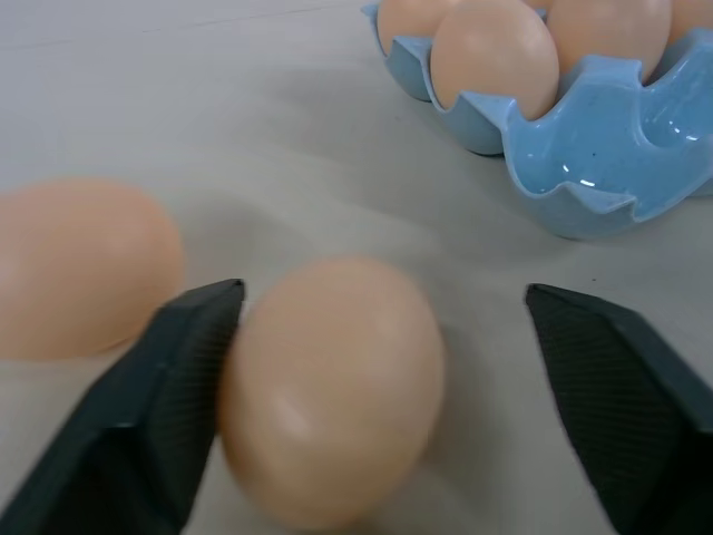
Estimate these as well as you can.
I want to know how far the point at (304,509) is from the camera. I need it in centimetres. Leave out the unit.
6.8
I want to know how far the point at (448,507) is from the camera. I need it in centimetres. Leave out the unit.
8.5
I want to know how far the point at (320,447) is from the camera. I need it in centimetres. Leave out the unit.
6.6
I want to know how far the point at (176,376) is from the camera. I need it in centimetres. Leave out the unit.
6.5
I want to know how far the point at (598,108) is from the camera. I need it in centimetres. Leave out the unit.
13.7
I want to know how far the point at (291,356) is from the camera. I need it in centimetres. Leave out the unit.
7.1
